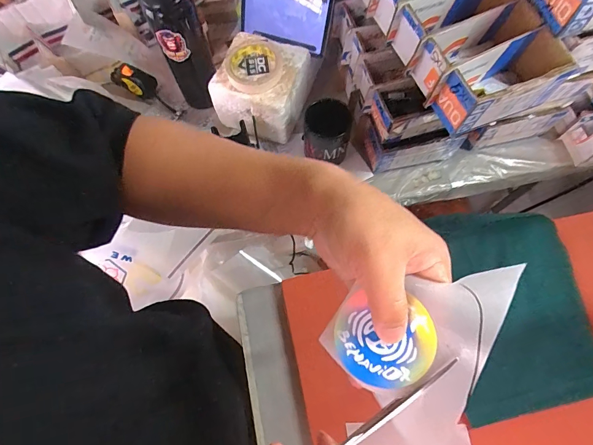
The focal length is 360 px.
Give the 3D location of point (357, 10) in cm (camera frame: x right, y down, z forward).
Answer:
(10.7, -37.0, 63.0)

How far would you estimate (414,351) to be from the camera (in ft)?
0.727

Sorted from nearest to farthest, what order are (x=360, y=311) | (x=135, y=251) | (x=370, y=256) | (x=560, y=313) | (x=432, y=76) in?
(x=370, y=256)
(x=360, y=311)
(x=560, y=313)
(x=432, y=76)
(x=135, y=251)

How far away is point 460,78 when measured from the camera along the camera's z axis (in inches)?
17.71

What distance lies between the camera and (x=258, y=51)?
62.7 cm

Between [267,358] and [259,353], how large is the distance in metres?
0.012

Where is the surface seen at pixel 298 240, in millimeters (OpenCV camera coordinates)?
(4, 36, 713)

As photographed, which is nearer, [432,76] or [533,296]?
[533,296]

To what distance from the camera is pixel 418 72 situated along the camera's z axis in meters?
0.523

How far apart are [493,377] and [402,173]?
0.370m

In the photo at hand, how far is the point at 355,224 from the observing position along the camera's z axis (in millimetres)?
218

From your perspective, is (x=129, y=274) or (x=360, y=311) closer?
(x=360, y=311)

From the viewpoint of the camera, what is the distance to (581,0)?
42.8 cm

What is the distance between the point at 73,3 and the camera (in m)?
0.727

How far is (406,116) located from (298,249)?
0.326 m

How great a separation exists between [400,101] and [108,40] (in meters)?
0.571

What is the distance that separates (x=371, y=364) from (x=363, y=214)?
0.310 feet

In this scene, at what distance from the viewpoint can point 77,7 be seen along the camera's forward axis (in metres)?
0.741

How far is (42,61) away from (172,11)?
0.386 metres

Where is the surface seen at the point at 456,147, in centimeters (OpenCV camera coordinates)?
(27.9, -13.1, 62.9)

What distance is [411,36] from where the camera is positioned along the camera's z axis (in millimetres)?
540

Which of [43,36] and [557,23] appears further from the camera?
[43,36]

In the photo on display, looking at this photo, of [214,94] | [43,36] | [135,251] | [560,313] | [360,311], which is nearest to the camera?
[360,311]
